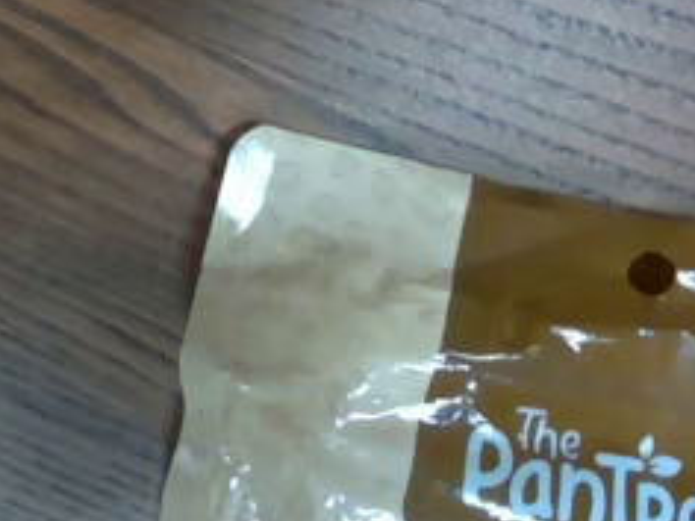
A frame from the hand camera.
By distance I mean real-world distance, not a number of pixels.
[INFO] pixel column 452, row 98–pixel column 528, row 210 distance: 0.025 meters
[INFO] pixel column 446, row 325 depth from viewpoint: 0.174 meters
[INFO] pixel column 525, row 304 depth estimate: 0.177 meters
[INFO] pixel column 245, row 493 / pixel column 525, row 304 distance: 0.061 meters
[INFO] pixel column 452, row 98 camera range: 0.184 meters
